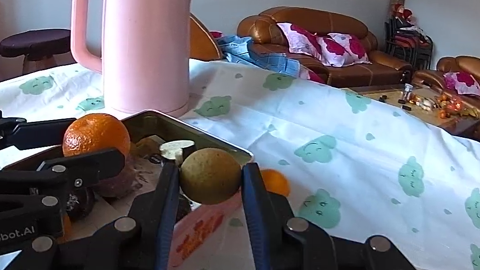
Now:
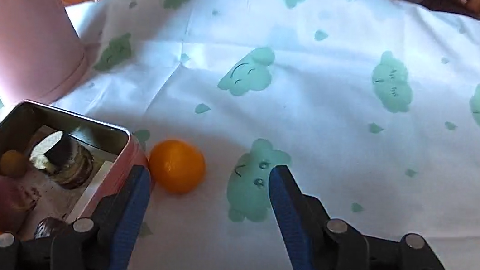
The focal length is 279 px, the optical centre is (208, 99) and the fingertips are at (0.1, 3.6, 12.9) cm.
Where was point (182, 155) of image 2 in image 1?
[280, 179]
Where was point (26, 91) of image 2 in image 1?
[143, 106]
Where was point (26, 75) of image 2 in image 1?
[146, 93]
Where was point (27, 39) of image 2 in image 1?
[160, 67]
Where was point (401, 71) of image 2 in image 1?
[419, 172]
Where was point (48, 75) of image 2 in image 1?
[161, 102]
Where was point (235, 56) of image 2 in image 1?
[309, 137]
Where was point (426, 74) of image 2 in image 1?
[437, 176]
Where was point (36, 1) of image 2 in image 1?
[178, 42]
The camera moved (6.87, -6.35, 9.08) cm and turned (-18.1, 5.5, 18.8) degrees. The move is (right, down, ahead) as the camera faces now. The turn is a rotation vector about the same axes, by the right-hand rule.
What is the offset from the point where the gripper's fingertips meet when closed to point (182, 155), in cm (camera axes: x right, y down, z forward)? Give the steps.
Same point in image 1: (280, 179)
Lens distortion: small
With the camera's turn undone = (280, 179) rotated by (18.1, -5.5, -18.8) degrees = (258, 68)
Shift in y = 68 - 155 = -87 px
Pixels from centre = 68 - 99 = -31 px
Depth = (focal length × move down - pixels from centre × move ahead) / shift = (279 × (-6.35) - (-31) × 9.08) / (-87) = (-1771.65 - (-281.48)) / (-87) = -1490.17 / (-87) = 17.1 cm
Right of the camera = (x - centre x) × depth / focal length = (182 - 208) × 17.1 / 279 = -1.6 cm
Down from the camera = (y - centre y) × depth / focal length = (155 - 99) × 17.1 / 279 = 3.4 cm
Offset = (right, down, depth) - fingertips = (-1.6, 3.4, 17.1) - (0.1, 3.6, 12.9) = (-1.7, -0.2, 4.2) cm
Would the fingertips close on that exact spot? no
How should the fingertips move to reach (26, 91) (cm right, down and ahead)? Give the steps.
Same point in image 1: (143, 106)
Lens distortion: too large to triangulate
Depth ≈ 27.7 cm
Right of the camera ≈ -21.4 cm
Down from the camera ≈ -0.9 cm
Offset = (right, down, depth) - fingertips = (-21.4, -0.9, 27.7) - (0.1, 3.6, 12.9) = (-21.5, -4.5, 14.8) cm
Would the fingertips close on that exact spot? no
